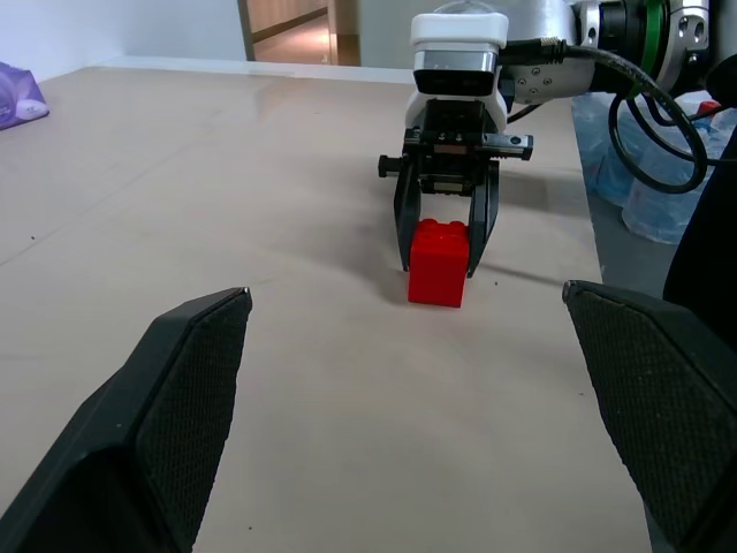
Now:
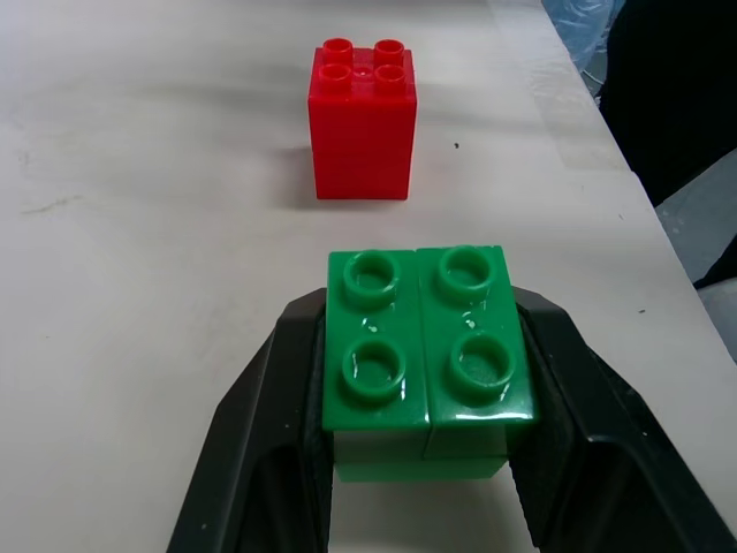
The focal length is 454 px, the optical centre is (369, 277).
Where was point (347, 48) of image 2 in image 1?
[434, 224]
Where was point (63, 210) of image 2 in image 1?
[275, 283]
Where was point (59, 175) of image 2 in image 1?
[274, 265]
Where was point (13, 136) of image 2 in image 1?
[254, 242]
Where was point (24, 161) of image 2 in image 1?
[258, 256]
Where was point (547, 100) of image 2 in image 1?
[566, 266]
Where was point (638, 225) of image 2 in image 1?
hidden
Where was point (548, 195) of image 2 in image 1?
[546, 321]
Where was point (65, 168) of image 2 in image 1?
[277, 262]
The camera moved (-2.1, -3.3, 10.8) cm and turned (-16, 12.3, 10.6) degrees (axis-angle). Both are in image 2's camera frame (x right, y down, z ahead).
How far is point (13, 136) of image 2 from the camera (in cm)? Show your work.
Match in image 1: (254, 242)
Lens distortion: too large to triangulate
Estimated depth ≈ 16.5 cm
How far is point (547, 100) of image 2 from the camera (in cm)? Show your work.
Match in image 1: (566, 266)
Lens distortion: small
Without the rotation = (566, 266) rotated by (16, -12.3, -10.6) degrees = (449, 113)
Disparity in x = 449 − 547 = -98 px
Pixels from centre = 449 − 369 = 80 px
Depth = (focal length × move right − pixels from centre × move ahead) ÷ disparity = (454 × (-2.1) − 80 × 10.8) ÷ (-98) = (-953.4 − 864) ÷ (-98) = -1817.4 ÷ (-98) = 18.5 cm
